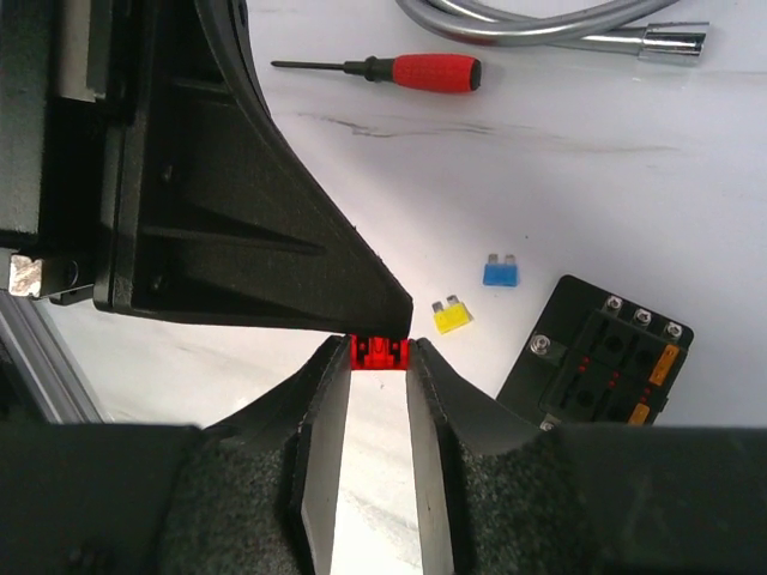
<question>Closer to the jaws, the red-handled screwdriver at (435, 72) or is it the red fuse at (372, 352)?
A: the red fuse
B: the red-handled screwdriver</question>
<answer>A</answer>
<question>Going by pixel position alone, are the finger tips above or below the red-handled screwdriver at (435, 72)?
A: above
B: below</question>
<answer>B</answer>
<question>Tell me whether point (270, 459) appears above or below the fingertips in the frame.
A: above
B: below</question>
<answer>B</answer>
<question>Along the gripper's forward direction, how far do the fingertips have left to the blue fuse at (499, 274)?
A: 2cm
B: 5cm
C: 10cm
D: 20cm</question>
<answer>C</answer>
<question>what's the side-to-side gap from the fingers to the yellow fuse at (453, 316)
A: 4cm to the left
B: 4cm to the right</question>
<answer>B</answer>
